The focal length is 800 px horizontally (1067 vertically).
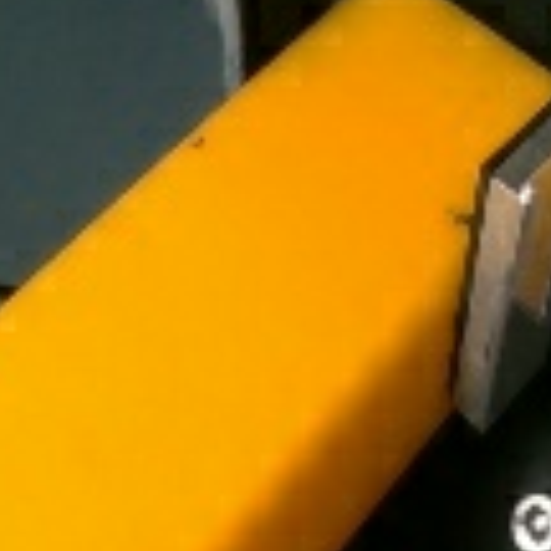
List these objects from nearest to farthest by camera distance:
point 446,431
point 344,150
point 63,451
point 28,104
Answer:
1. point 63,451
2. point 344,150
3. point 446,431
4. point 28,104

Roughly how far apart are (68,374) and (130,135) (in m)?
0.141

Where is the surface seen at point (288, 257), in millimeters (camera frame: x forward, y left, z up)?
(126, -2, 2)

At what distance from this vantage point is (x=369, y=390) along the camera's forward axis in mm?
117

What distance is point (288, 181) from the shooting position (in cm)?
13.4

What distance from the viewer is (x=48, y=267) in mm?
131

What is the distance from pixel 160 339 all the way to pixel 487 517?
8.4cm

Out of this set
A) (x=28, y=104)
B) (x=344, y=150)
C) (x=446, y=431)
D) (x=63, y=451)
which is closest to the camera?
(x=63, y=451)

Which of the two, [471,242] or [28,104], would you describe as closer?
[471,242]

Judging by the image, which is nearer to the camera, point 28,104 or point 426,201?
point 426,201

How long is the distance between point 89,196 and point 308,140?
0.140 meters

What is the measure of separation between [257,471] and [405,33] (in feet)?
0.239

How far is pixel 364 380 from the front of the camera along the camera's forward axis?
4.59 inches

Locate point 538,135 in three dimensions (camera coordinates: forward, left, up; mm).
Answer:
(116, -38, 15)

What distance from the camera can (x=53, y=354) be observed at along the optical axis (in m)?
0.122

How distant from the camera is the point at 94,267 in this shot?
12.9 cm

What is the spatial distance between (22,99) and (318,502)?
0.203 metres

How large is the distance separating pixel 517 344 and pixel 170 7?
15.4 cm

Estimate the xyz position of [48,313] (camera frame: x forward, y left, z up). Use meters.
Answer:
(0.125, 0.035, -0.005)

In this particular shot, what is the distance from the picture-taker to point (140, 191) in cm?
13.6

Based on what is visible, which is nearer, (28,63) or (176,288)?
(176,288)

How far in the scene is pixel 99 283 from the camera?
127 millimetres

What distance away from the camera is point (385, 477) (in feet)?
0.437
